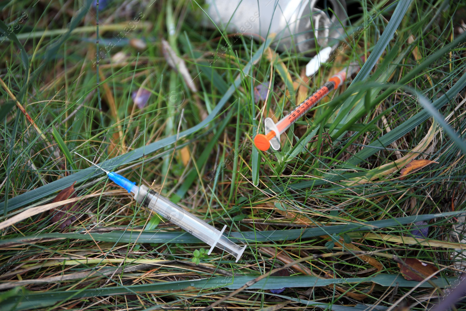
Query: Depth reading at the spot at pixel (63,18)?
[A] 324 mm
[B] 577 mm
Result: [A]
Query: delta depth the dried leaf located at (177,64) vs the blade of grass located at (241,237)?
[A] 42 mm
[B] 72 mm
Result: [B]
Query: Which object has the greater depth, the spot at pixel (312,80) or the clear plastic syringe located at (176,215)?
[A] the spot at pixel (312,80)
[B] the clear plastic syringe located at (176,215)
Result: [A]
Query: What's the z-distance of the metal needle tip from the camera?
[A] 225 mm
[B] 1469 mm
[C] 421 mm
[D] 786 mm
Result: [A]
